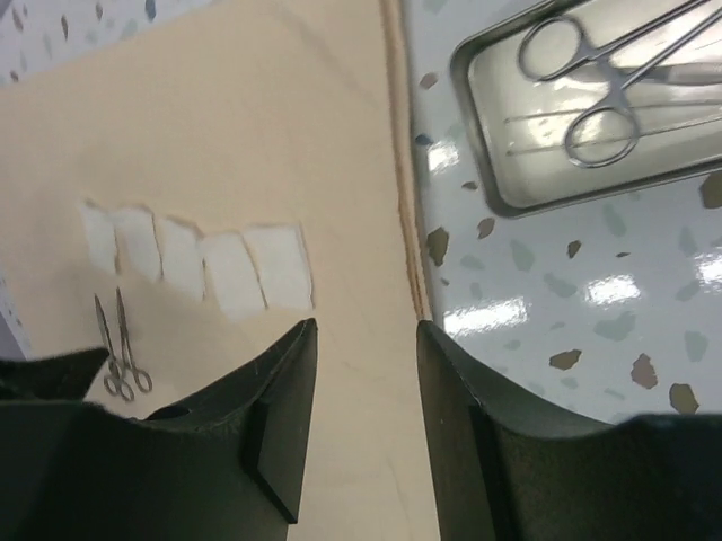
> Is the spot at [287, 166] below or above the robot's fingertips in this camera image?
The spot at [287, 166] appears above the robot's fingertips in the camera image.
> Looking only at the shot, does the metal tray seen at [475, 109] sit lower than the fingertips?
No.
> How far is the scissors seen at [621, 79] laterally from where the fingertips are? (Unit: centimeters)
Roughly 11.5 cm right.
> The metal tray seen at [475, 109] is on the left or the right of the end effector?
The answer is right.
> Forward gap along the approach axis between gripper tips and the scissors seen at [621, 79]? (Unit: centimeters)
About 11.5 cm, forward only.
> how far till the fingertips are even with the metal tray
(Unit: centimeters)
13.6 cm more.
